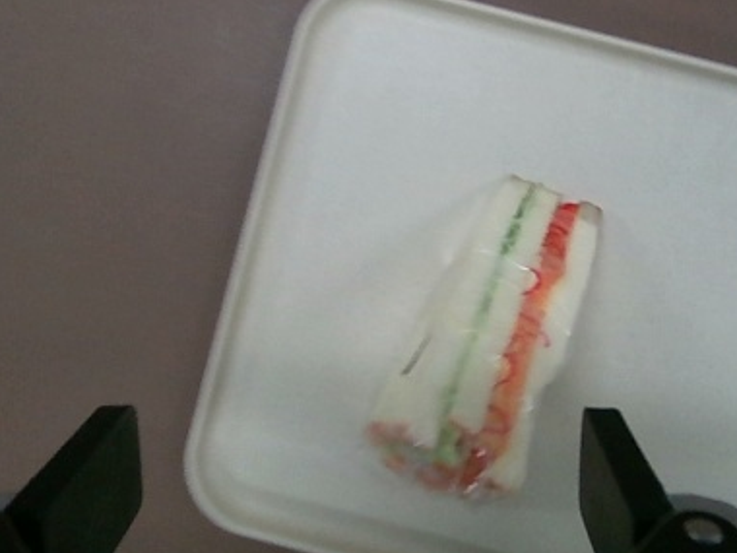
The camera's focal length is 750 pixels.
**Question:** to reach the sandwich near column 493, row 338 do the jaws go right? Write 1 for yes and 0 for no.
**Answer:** 1

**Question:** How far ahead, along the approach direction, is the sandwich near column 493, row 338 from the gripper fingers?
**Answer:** To be level with the sandwich near column 493, row 338, the gripper must still advance 12.9 cm.

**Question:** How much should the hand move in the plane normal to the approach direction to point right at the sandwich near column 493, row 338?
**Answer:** In the gripper's frame, pointing the fingers straight at the sandwich near column 493, row 338 calls for a shift of 4.1 cm to the right and 3.3 cm down.

